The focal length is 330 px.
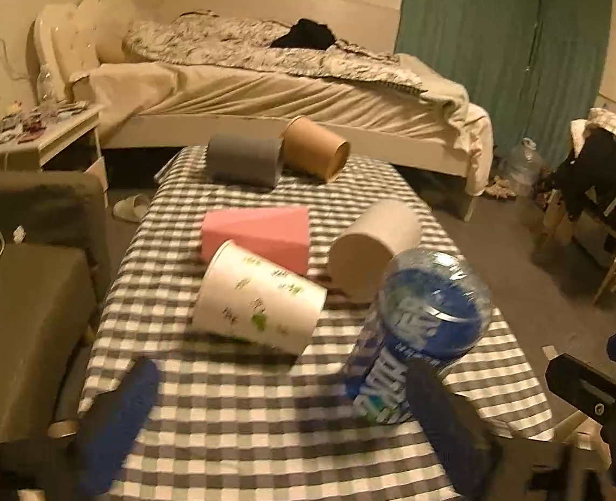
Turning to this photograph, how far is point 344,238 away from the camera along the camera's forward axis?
282 millimetres

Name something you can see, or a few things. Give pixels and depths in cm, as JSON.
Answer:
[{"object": "blue cup", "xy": [418, 331], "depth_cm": 15.7}, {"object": "table", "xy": [250, 418], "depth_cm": 19.5}, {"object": "bed", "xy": [271, 83], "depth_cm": 118.1}]

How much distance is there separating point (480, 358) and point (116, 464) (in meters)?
0.295

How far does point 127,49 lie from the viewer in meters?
1.214

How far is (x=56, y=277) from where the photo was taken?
51.8cm

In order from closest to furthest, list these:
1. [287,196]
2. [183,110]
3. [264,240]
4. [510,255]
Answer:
[264,240] < [287,196] < [183,110] < [510,255]

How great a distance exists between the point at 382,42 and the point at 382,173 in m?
2.505

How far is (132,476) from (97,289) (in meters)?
0.676

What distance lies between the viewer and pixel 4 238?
21.86 inches

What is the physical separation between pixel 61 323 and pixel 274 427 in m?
0.547

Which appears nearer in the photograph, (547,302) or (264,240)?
(264,240)

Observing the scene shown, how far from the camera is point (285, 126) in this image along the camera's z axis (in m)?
1.266

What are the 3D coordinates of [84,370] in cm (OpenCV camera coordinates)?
(-53.6, 28.5, 62.9)

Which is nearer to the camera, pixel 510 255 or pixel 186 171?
pixel 186 171

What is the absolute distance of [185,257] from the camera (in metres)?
0.312

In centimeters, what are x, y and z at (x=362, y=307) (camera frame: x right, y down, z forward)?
(5.0, 5.1, 29.7)

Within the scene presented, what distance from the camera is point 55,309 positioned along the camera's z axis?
0.482m

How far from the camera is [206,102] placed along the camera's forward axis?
1182 millimetres
